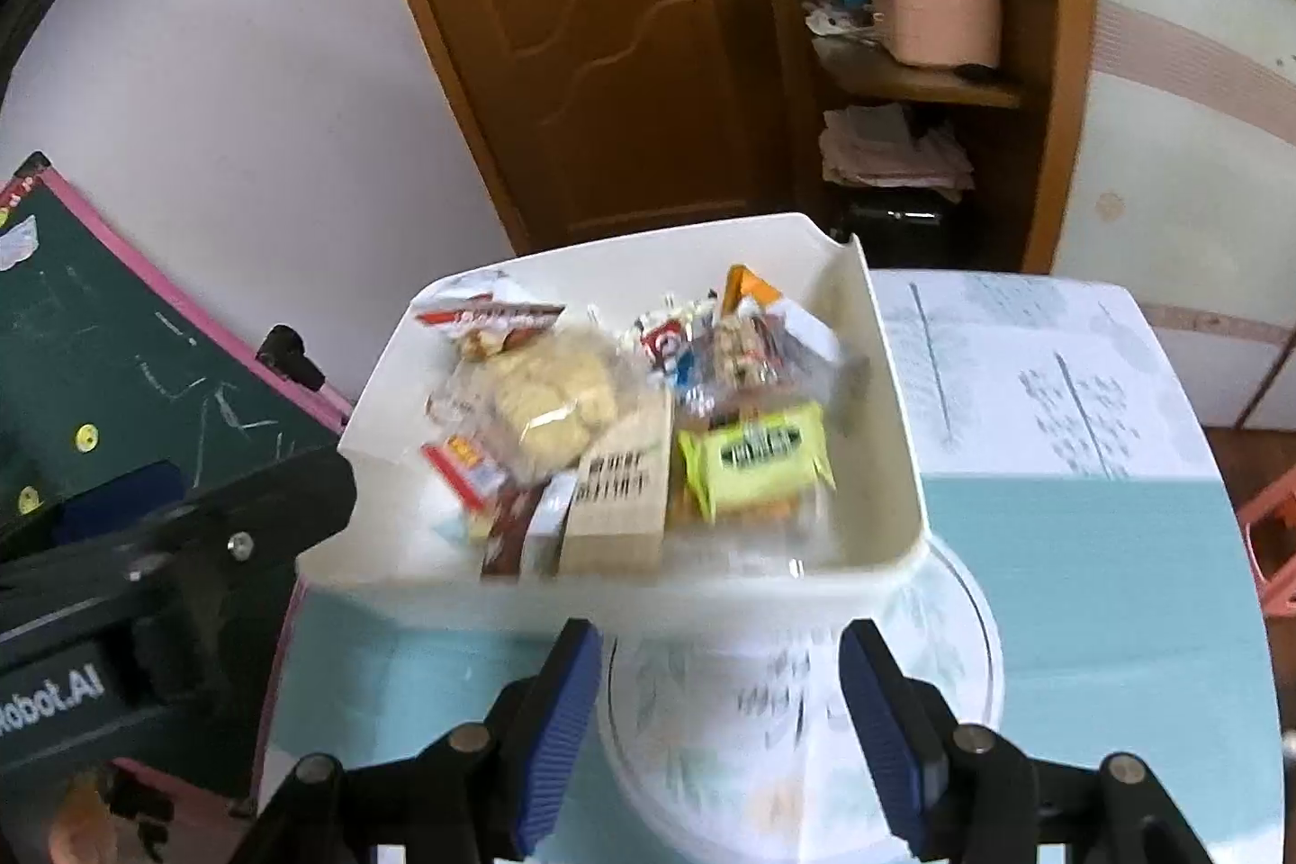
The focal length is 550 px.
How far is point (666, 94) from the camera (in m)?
1.07
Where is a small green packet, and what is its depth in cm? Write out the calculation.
Location: (769, 458)
Edges: (687, 478), (825, 447)
Apparent span = √((825 - 687)² + (478 - 447)²) = 141 px
True span ≈ 6.5 cm
Distance from the camera = focal length · true span / apparent span = 550 · 6.5 / 141 = 25.4 cm
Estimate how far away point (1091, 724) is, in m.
0.20
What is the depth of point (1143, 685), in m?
0.20
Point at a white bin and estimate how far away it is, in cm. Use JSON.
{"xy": [390, 560], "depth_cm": 30.0}
